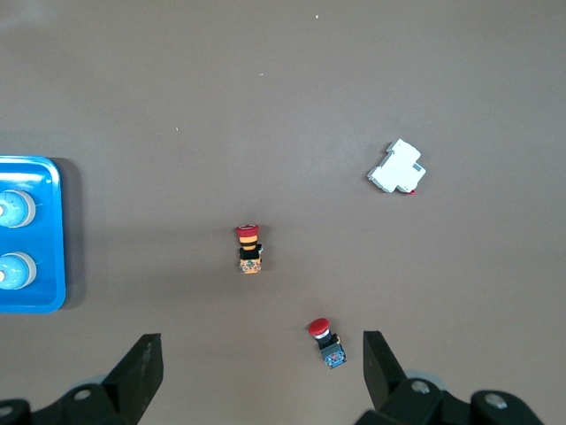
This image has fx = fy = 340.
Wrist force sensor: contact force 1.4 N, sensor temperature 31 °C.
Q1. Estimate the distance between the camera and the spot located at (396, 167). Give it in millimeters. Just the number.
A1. 541

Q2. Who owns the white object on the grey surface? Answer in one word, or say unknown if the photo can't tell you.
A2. Unknown

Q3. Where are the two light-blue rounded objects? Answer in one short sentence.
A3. They are in the blue tray at the left edge.

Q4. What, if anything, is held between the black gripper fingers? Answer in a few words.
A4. Nothing, it's empty.

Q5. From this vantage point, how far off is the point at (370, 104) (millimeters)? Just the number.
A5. 565

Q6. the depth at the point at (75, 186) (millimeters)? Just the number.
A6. 584

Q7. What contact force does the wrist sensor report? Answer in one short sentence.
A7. The wrist sensor reports a contact force of 1.4 N.

